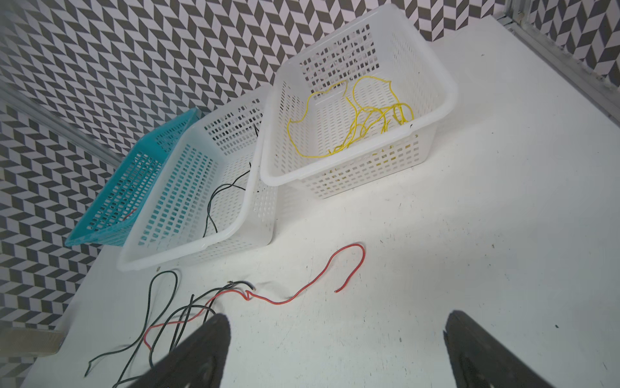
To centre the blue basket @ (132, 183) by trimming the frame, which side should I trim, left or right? right
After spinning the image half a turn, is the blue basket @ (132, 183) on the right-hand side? yes
